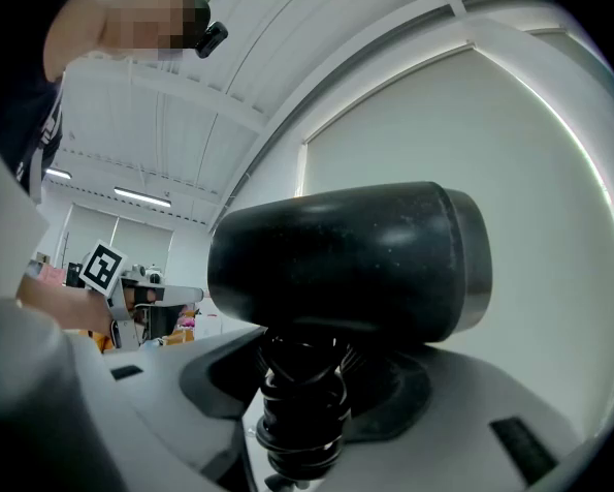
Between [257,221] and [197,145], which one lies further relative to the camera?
[197,145]

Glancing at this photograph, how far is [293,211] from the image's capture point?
0.079 metres

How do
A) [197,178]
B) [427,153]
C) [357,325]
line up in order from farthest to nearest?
[197,178] → [427,153] → [357,325]

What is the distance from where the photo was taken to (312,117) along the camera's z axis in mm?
1140

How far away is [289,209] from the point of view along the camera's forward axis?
80 mm

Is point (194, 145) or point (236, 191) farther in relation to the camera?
point (236, 191)

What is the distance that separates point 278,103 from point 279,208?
188.5cm

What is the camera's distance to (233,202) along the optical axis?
101.48 inches

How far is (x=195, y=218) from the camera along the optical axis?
12.346 feet

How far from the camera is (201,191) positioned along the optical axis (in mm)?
2609

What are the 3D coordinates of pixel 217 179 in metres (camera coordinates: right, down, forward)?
(-1.541, -1.151, 2.339)

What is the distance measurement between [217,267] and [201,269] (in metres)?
4.722

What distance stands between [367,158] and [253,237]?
951mm

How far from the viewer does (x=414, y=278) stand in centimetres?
5.7

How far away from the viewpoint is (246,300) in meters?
0.080

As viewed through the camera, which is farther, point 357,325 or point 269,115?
point 269,115

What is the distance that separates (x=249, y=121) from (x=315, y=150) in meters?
0.782

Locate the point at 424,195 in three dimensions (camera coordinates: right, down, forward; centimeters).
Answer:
(5.6, -2.4, 6.2)

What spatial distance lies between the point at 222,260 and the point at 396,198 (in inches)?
3.82

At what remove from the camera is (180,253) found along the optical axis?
3.487 m

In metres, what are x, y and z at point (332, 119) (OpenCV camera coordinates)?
(0.224, -1.079, 1.109)

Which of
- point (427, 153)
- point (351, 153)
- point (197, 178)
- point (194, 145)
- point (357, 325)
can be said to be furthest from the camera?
point (197, 178)

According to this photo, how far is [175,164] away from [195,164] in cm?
36.9
